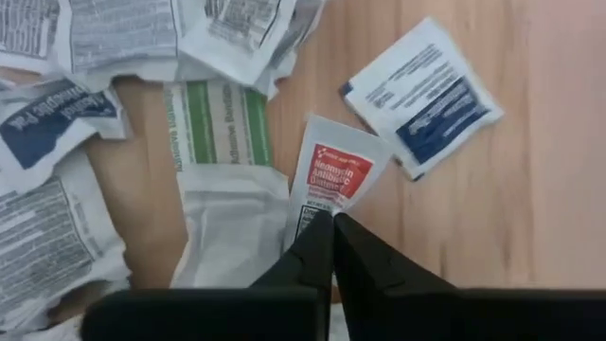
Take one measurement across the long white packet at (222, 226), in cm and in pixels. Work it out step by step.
Real size ≈ 3.1 cm
Edges: (187, 225), (283, 230)
Apparent size = sqrt((283 - 187)^2 + (230 - 225)^2) = 96 px
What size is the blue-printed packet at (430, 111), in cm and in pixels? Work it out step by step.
Real size ≈ 4.6 cm
Edges: (384, 52), (458, 146)
Apparent size = sqrt((458 - 384)^2 + (146 - 52)^2) = 120 px
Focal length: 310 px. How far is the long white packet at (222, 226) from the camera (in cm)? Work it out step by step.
Depth = focal length * real size / apparent size = 310 * 3.1 / 96 = 10.0 cm
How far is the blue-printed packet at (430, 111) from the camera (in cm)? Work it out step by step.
Depth = focal length * real size / apparent size = 310 * 4.6 / 120 = 11.9 cm
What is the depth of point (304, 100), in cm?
11.3
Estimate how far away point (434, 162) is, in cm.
11.6
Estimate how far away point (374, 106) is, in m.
0.11
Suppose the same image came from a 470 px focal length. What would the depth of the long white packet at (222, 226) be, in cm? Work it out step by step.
Depth = focal length * real size / apparent size = 470 * 3.1 / 96 = 15.2 cm
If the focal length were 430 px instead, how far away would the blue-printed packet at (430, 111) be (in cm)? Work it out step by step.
Depth = focal length * real size / apparent size = 430 * 4.6 / 120 = 16.5 cm
